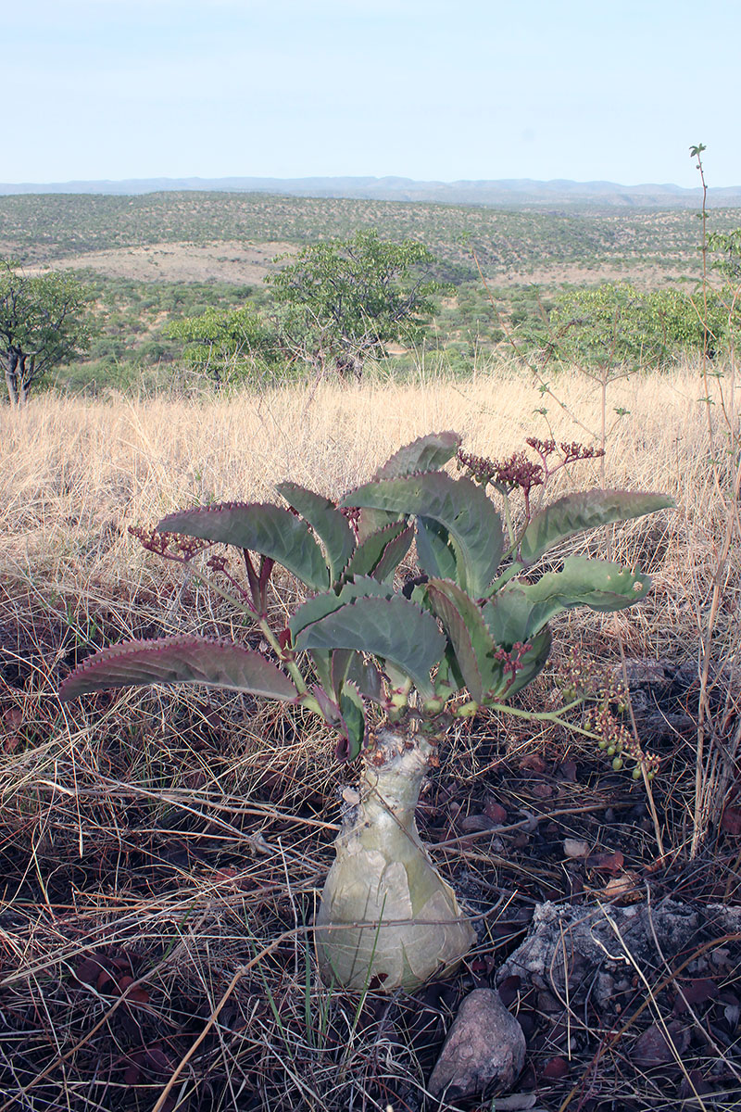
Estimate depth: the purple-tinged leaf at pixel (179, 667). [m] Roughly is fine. about 0.59 m
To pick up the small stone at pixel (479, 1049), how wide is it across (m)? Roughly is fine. about 0.06 m
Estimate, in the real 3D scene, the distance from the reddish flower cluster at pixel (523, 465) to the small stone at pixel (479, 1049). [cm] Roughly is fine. about 44 cm
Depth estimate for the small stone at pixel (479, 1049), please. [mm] about 617 mm
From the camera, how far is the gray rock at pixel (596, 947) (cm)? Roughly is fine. about 71 cm
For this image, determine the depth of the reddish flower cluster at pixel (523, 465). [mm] about 703 mm
